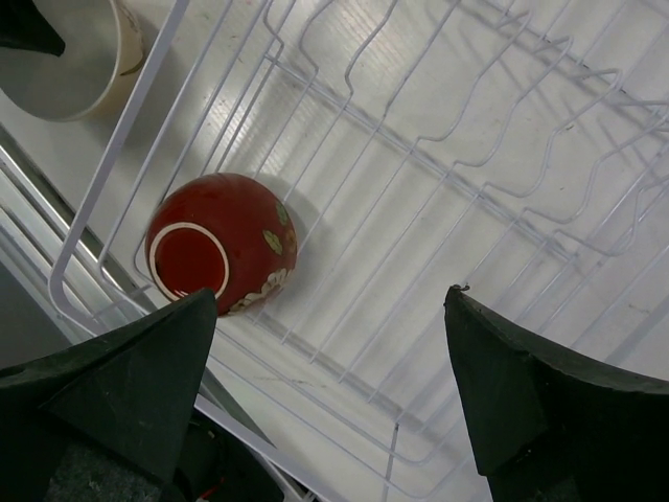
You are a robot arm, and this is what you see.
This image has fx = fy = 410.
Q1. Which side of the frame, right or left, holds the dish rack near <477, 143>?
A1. Right.

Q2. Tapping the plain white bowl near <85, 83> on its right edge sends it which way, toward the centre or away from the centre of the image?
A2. Away from the centre.

